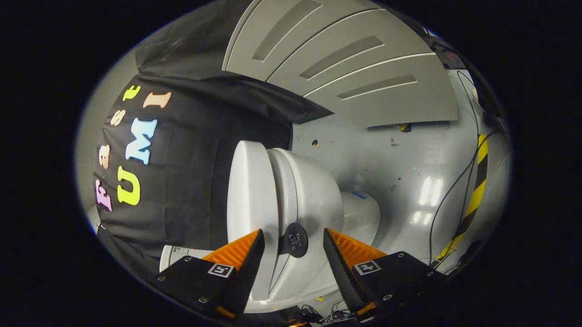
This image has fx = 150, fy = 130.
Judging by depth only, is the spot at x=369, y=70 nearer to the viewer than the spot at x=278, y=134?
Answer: Yep
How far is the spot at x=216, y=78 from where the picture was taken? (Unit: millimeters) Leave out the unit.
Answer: 690
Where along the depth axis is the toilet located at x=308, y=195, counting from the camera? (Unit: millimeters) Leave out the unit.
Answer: 178
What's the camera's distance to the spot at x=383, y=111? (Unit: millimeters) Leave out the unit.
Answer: 309
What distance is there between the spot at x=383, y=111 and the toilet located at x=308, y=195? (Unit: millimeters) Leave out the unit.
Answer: 323
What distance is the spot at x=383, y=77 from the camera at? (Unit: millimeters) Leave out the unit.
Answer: 177
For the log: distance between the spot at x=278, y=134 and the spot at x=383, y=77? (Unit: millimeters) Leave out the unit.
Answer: 987
